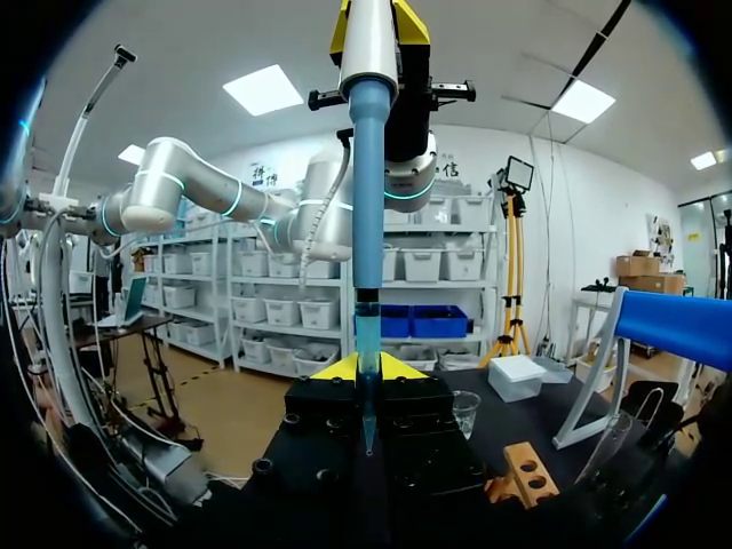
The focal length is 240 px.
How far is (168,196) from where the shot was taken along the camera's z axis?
31.5 centimetres

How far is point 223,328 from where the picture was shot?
7.206 feet

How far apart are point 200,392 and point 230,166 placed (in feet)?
8.991

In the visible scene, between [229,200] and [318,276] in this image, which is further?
[318,276]

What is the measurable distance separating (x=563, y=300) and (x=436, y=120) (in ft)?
7.971

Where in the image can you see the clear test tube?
[366, 332]

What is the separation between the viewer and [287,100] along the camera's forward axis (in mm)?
1768

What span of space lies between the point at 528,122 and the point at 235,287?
377.3 centimetres

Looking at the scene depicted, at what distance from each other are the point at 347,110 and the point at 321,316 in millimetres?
2012

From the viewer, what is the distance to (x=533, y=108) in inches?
62.93

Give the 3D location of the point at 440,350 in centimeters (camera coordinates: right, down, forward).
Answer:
(65.9, 78.7, 210.9)

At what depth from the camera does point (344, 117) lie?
2.206 meters

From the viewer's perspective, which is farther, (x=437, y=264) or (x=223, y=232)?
(x=223, y=232)

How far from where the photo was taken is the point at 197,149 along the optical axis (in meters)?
2.395

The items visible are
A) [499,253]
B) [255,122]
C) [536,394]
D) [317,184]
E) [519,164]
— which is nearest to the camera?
[317,184]

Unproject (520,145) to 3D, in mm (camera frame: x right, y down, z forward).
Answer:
(1728, -1393, 2127)

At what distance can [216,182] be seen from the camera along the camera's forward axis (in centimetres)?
43.9

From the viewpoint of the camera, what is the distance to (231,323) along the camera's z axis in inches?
78.88
